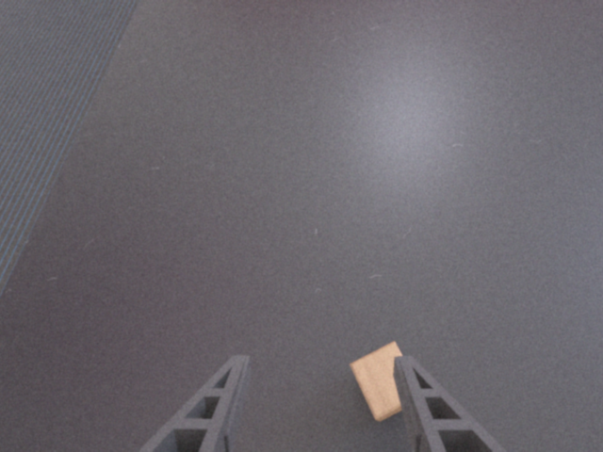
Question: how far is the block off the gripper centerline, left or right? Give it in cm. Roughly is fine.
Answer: right by 3

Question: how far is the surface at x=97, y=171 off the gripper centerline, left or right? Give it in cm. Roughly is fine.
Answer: left by 24

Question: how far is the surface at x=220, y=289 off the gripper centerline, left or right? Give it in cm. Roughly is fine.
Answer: left by 8

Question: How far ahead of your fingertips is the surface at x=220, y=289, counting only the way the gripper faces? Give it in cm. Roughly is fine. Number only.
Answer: 16

